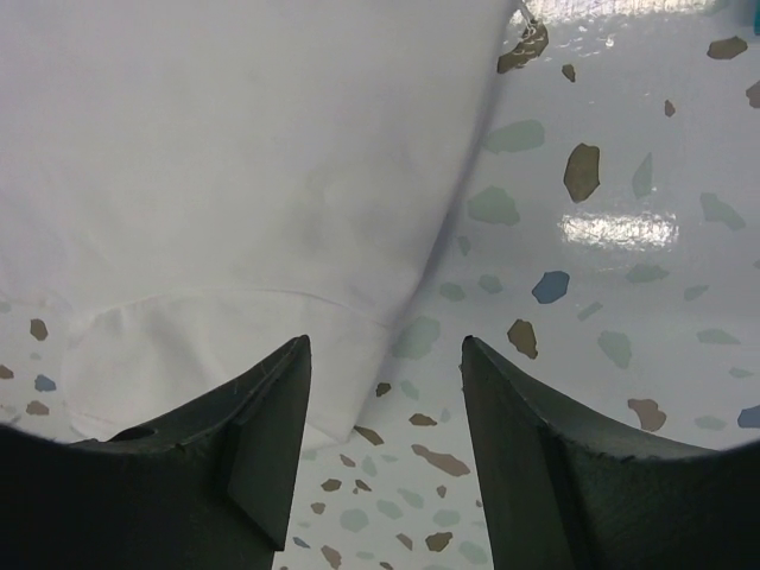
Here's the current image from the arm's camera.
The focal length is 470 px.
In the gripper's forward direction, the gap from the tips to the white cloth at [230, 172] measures 8.5 centimeters.
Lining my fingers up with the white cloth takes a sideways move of 6.7 centimeters left.
